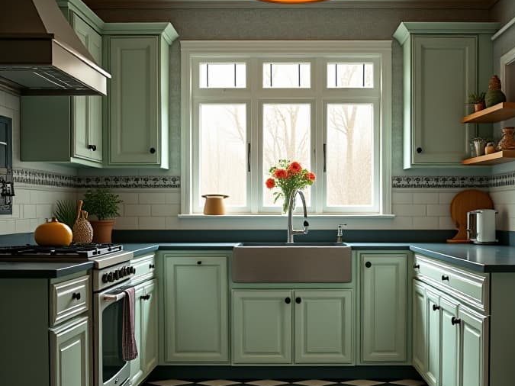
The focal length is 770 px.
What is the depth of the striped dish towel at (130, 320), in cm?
391.2
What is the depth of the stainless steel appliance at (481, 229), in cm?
517.6
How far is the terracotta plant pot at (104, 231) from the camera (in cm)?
532.8
